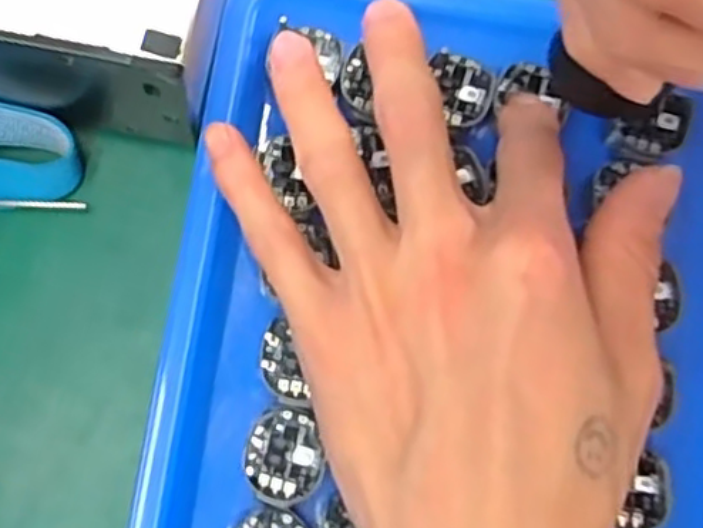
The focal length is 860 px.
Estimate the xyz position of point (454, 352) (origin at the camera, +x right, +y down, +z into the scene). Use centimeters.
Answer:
(2.5, 2.1, 21.7)

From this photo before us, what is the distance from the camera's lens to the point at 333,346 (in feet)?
0.766

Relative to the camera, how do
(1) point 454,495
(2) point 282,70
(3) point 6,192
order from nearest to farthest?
(1) point 454,495, (2) point 282,70, (3) point 6,192

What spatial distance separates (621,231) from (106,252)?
0.535ft

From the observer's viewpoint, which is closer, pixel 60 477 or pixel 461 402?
pixel 461 402

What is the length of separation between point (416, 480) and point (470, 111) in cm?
12.8

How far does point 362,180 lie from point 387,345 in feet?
0.143

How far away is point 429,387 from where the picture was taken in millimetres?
219

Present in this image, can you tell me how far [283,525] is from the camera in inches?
10.47

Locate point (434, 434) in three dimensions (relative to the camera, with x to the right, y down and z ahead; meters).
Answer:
(0.019, 0.041, 0.216)

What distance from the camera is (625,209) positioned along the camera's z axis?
250 mm

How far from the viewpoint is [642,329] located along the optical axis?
24.0 cm

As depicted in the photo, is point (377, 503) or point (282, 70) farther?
point (282, 70)

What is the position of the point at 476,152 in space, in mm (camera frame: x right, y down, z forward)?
(40, -37, 286)

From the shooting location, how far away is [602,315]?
23.9cm

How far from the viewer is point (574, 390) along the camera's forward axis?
0.715 ft

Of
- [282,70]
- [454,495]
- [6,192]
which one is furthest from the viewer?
[6,192]

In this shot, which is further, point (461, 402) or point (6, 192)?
point (6, 192)

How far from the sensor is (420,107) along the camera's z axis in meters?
0.234

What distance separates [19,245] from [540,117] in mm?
175

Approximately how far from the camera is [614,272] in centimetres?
24.4

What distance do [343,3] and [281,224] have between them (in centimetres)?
8.4
